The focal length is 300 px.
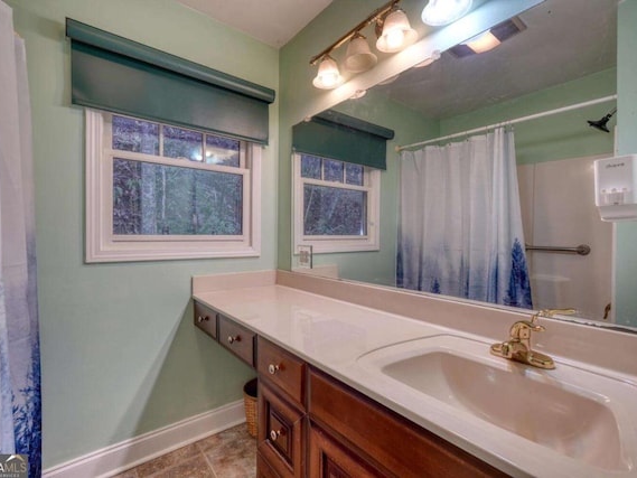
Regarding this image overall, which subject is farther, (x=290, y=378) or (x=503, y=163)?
(x=503, y=163)

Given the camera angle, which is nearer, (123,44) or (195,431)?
(123,44)

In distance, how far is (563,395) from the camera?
0.68 meters

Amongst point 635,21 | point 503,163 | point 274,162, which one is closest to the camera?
point 635,21

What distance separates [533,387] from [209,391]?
1.63 meters

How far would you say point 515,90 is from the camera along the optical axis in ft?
3.36

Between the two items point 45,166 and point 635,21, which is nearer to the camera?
point 635,21

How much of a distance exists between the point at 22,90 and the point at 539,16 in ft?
5.87

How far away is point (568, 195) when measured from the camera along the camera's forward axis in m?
0.91

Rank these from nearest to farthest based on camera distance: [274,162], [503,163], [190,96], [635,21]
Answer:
[635,21] < [503,163] < [190,96] < [274,162]

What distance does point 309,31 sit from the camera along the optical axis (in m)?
1.72

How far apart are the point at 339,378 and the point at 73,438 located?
1.45 meters

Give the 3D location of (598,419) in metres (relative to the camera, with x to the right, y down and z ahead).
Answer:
(0.58, 0.37, 0.62)

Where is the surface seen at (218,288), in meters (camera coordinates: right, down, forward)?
(-0.58, 0.29, 1.72)

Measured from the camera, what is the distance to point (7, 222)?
95 cm

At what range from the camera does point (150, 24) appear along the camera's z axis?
1485 millimetres

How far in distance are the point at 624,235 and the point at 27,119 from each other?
1.98 metres

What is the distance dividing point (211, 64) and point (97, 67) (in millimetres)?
561

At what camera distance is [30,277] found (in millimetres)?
1100

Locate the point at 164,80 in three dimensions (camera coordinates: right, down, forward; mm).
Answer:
(-787, -807, 1493)

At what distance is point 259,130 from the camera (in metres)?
1.83

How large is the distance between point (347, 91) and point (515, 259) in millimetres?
1116

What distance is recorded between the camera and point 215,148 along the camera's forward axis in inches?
69.5
